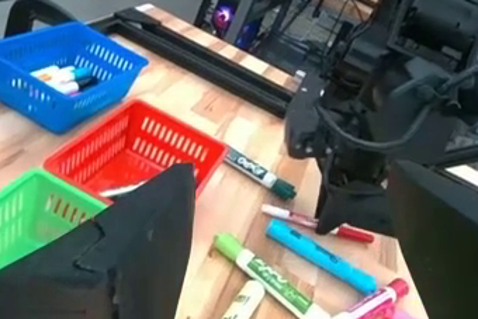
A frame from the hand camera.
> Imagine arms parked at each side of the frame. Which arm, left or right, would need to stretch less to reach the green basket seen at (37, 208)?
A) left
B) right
A
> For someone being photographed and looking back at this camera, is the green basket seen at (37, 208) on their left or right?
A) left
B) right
B
